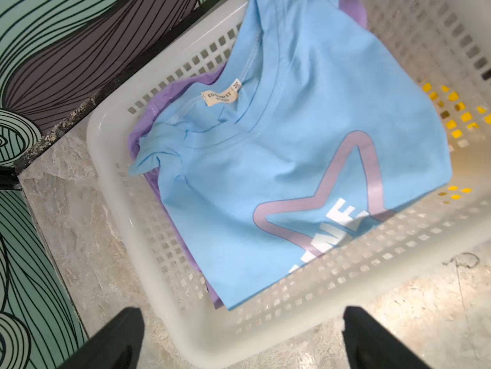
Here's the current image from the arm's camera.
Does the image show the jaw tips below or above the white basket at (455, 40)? Below.
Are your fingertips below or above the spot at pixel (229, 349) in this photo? Above.
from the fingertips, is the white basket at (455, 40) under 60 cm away Yes.
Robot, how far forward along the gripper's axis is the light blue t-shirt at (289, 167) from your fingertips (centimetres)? 14.8 cm.
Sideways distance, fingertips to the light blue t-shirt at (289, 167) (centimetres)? 4.8 cm to the right.
